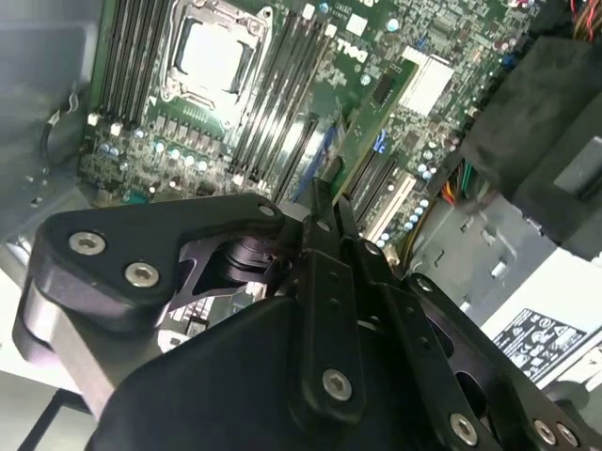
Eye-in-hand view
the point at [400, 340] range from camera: 8.3 centimeters
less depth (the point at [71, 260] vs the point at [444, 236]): the point at [71, 260]
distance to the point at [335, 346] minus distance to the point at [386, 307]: -2.4 centimeters
